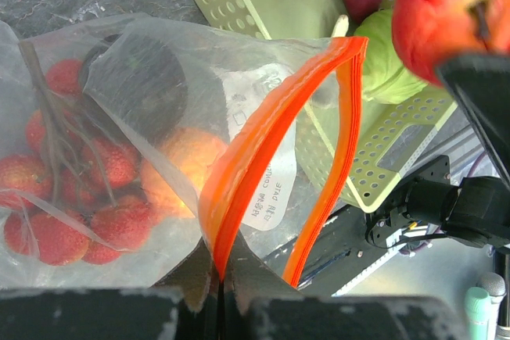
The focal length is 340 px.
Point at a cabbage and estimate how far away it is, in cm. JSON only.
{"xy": [391, 84], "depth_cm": 35.7}
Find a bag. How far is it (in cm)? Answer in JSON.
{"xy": [87, 192], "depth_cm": 27.5}
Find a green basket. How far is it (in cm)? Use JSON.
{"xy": [400, 127], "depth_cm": 41.5}
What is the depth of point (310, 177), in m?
0.409
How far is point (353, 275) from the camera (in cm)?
49.9
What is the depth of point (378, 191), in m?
0.371
